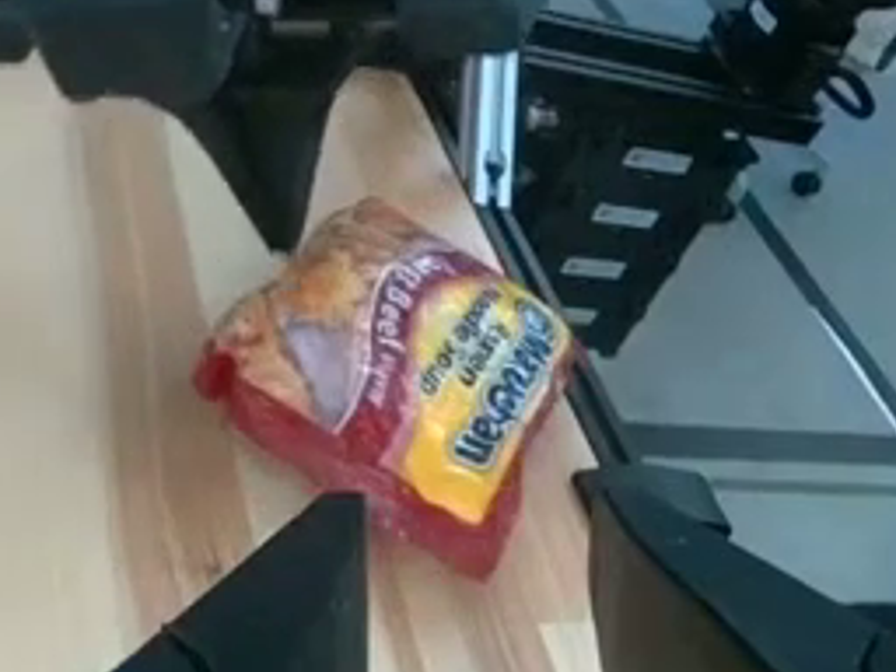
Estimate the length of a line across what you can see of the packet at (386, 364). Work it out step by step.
Real size ≈ 10.2 cm
Edge pixels: (258, 287), (528, 449)
Size in pixels = √((528 - 258)² + (449 - 287)²) = 315 px
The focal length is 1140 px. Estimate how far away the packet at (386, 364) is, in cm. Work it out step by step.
Distance from the camera = focal length · real size / size in pixels = 1140 · 10.2 / 315 = 36.9 cm
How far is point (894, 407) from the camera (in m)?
2.193
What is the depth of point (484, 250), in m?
0.505
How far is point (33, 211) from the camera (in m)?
0.421
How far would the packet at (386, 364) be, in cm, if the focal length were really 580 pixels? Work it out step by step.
Distance from the camera = focal length · real size / size in pixels = 580 · 10.2 / 315 = 18.8 cm
